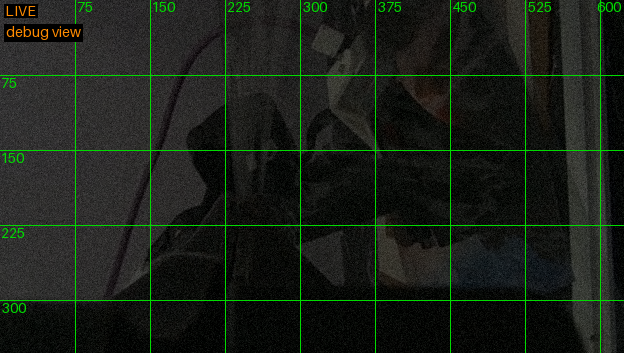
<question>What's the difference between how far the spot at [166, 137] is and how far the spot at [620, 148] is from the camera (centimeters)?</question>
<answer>Compared with the spot at [620, 148], the spot at [166, 137] is farther from the lens by 44.0 cm.</answer>
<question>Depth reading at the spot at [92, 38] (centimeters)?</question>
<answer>The spot at [92, 38] appears at a camera distance of 79.6 cm.</answer>
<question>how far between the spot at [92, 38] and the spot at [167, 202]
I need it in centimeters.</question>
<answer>Taking depth into account, the spot at [92, 38] and the spot at [167, 202] are 26.4 cm apart.</answer>
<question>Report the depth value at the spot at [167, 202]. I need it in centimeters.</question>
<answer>Relative to the camera, the spot at [167, 202] sits at a depth of 84.0 cm.</answer>
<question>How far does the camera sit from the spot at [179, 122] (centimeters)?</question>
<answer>The camera sees the spot at [179, 122] at a depth of 84.1 cm.</answer>
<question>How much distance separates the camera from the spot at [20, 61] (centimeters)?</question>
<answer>The distance between the camera and the spot at [20, 61] comes out to 76.8 cm.</answer>
